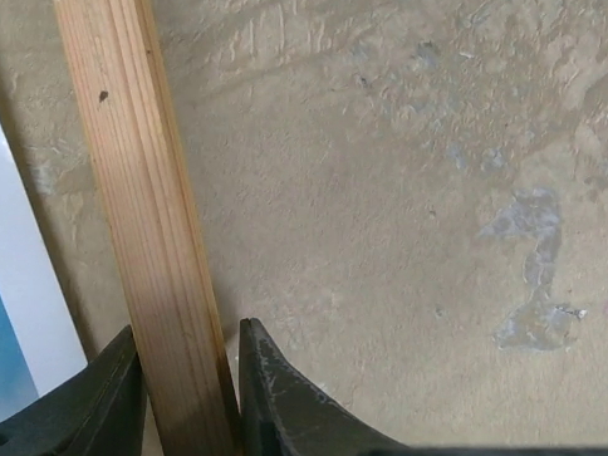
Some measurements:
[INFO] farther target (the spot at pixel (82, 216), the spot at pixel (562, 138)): spot at pixel (562, 138)
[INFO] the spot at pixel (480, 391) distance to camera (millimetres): 191
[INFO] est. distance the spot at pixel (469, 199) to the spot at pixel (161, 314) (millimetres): 112
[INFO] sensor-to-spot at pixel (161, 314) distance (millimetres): 107
